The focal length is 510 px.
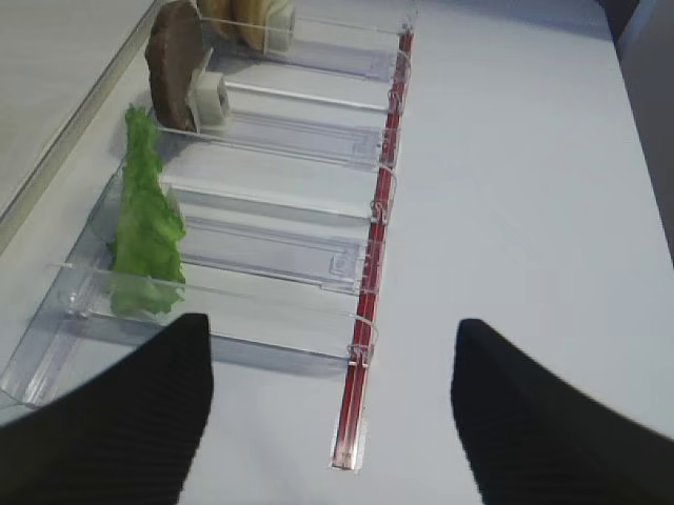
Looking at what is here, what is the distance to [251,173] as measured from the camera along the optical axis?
1.231 feet

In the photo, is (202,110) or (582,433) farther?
(202,110)

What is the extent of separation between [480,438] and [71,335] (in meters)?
0.261

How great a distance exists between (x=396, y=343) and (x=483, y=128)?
0.678 ft

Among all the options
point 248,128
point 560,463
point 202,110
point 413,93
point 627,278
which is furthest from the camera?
point 413,93

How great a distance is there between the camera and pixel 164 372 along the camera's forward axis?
0.091 meters

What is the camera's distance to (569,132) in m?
0.422

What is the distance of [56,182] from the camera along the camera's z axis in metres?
0.358

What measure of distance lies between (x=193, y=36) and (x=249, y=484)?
284 mm

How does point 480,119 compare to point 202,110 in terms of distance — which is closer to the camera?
point 202,110

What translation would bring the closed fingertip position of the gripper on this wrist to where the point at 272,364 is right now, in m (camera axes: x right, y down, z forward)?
(-0.038, 0.047, 0.168)

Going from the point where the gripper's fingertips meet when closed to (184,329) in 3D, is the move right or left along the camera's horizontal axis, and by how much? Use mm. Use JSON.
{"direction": "left", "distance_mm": 31}

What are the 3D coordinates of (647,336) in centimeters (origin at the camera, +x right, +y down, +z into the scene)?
(18.8, 6.1, 31.7)

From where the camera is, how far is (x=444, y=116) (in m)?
0.424

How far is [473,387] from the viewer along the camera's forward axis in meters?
0.107

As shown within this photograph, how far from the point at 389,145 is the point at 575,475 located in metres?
0.349

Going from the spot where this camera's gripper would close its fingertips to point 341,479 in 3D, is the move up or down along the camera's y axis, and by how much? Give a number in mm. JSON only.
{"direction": "down", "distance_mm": 96}

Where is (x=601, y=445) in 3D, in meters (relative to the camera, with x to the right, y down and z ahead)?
(0.034, 0.027, 0.068)

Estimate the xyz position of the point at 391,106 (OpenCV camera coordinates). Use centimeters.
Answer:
(4.3, -10.8, 42.7)

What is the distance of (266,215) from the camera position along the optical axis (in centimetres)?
35.2

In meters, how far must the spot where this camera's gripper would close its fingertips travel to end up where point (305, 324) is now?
0.186

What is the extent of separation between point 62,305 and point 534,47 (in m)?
0.449

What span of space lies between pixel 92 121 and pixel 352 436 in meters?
0.301

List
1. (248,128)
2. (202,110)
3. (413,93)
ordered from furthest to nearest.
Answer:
(413,93) > (248,128) > (202,110)

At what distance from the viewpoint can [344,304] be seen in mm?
315

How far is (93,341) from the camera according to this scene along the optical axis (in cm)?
29.1

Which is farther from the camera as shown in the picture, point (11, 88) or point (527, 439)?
point (11, 88)
